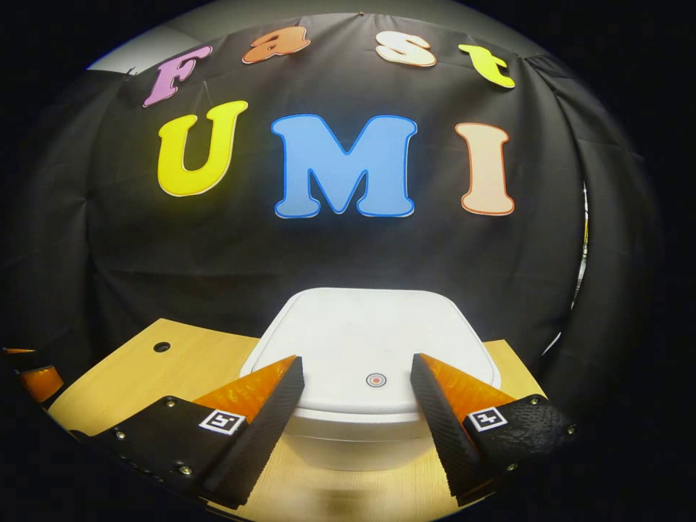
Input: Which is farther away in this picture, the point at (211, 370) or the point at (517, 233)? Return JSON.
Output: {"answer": "point at (517, 233)"}
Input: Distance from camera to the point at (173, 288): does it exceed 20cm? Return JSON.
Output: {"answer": true}
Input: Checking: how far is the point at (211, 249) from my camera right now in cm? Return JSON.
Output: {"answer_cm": 55.5}
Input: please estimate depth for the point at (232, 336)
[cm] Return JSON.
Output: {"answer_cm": 57.3}
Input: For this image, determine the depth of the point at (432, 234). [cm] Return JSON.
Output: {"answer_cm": 53.9}
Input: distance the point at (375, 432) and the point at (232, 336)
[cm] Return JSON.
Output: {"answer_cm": 58.9}
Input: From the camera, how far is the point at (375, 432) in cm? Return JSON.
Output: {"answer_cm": 11.4}
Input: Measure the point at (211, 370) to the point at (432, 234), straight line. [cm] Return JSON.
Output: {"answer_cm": 65.9}
